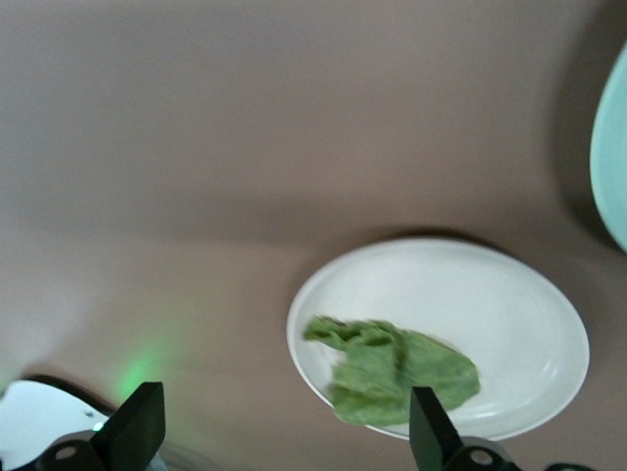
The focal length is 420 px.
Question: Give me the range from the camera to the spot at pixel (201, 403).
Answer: 17.5 inches

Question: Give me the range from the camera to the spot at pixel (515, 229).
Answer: 9.7 inches

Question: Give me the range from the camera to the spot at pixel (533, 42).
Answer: 7.6 inches

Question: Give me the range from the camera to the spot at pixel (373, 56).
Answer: 8.3 inches

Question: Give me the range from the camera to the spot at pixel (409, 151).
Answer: 9.2 inches

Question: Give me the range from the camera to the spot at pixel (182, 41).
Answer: 9.0 inches

